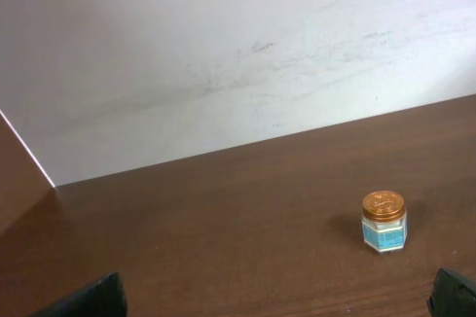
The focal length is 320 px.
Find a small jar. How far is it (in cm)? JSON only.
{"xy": [384, 228], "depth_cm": 30.0}
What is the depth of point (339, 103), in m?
0.60
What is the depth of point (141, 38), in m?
0.54
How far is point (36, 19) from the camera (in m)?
0.52
